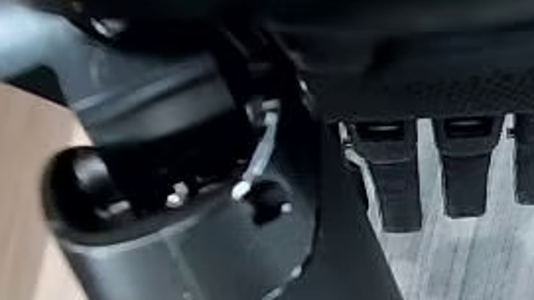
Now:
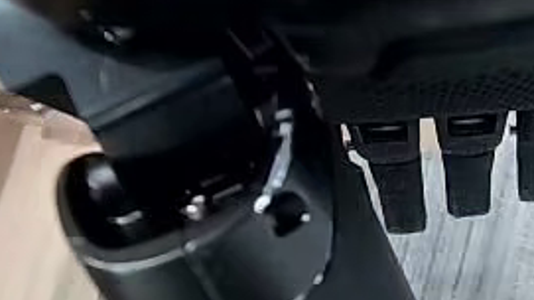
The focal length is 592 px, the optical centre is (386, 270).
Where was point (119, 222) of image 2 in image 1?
on the gripper
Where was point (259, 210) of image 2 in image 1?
moved
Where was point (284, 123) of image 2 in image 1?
on the gripper
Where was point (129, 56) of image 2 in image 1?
on the gripper
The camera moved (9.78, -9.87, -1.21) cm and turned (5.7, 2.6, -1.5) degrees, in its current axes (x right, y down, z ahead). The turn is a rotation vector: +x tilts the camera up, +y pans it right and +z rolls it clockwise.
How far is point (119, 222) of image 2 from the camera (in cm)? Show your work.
Match in image 1: it moves with the camera, so can't triangulate
Depth by eye ≈ 6.8 cm
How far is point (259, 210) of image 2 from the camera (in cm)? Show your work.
Match in image 1: it moved, so can't triangulate
Depth by eye ≈ 6.4 cm
